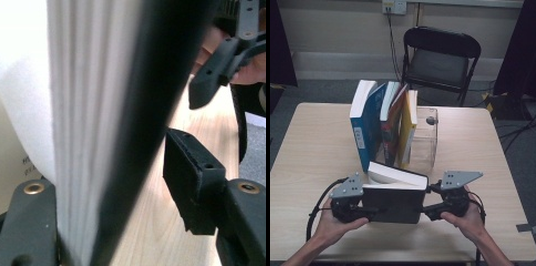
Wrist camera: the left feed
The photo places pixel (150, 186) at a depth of 25.3 cm.
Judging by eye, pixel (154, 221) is 22.4 cm from the camera.
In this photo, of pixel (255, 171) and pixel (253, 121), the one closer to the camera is pixel (255, 171).
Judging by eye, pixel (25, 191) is 6.5 cm from the camera.
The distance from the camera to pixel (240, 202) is 6.5 cm.
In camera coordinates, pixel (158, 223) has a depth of 22.3 cm.
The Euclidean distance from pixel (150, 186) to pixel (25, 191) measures 19.8 cm.
